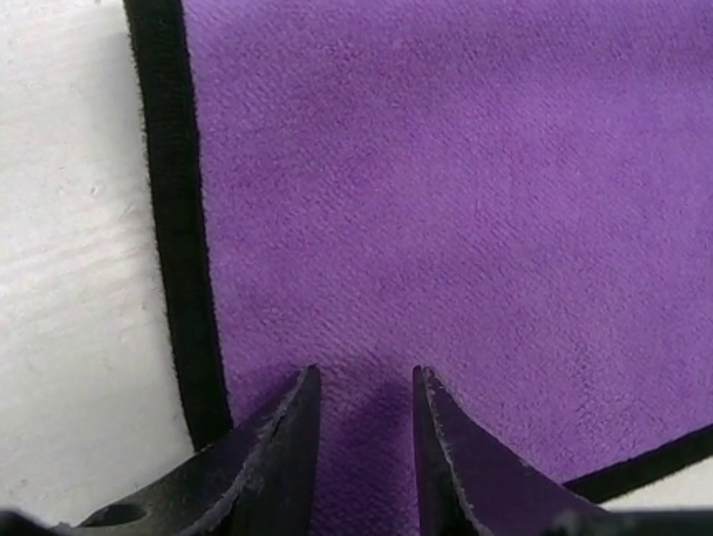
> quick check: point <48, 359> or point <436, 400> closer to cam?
point <436, 400>
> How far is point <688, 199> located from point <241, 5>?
roughly 138 mm
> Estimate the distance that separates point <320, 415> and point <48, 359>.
roughly 59 mm
